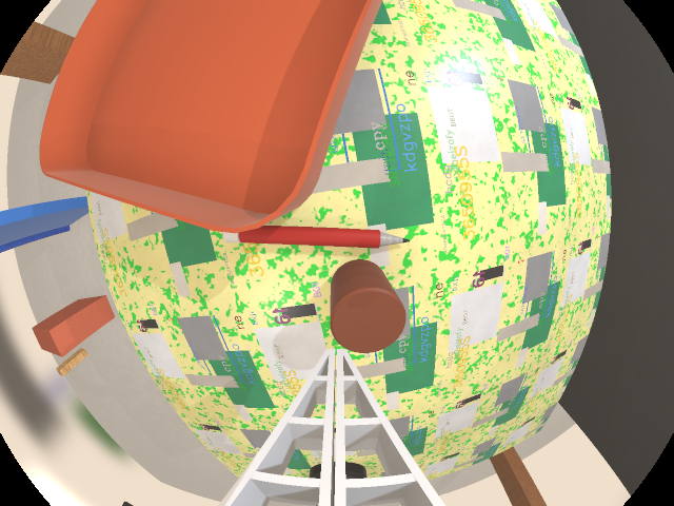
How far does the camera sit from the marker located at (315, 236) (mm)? around 158 millimeters
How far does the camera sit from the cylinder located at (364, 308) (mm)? around 124 millimeters
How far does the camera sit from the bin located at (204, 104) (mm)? around 139 millimeters
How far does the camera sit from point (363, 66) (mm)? around 139 millimeters
